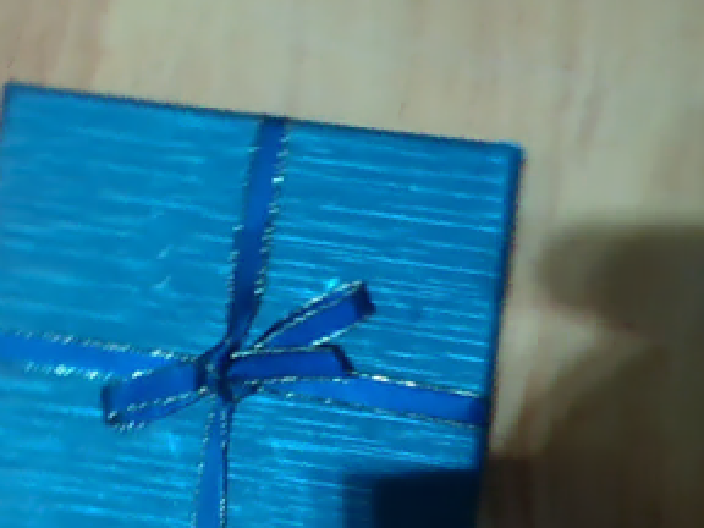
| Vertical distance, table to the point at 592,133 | 0cm |
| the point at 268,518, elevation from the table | 3cm |
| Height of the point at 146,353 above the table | 3cm |
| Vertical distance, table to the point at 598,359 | 0cm |
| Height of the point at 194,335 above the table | 3cm |
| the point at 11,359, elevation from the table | 3cm |
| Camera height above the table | 35cm |
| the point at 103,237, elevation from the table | 3cm |
